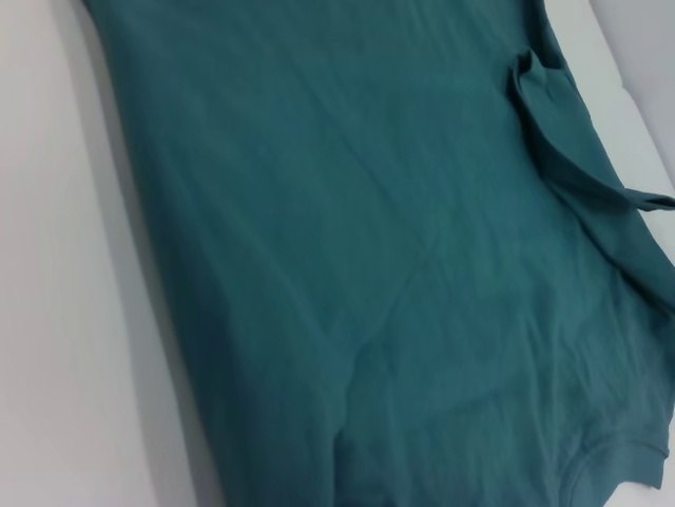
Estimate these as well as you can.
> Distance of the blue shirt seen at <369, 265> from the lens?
26.3 cm
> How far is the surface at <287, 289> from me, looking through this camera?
21.9 cm
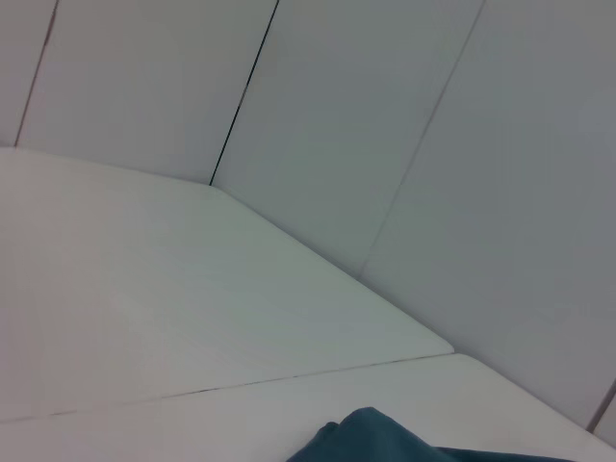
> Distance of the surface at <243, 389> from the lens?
48.0 cm
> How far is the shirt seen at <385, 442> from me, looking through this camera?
43.7 cm
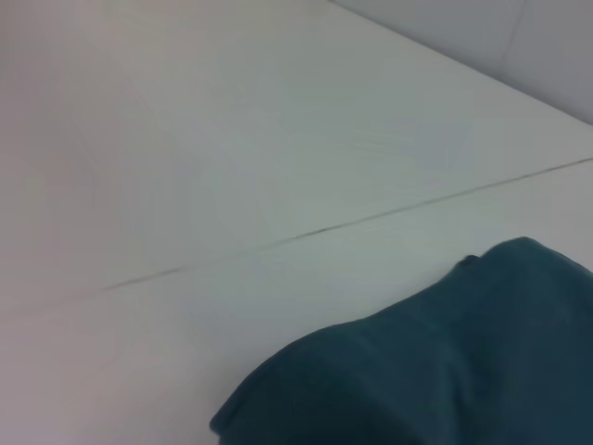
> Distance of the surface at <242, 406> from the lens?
25.2 cm
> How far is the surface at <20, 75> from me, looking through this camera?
51.5 cm
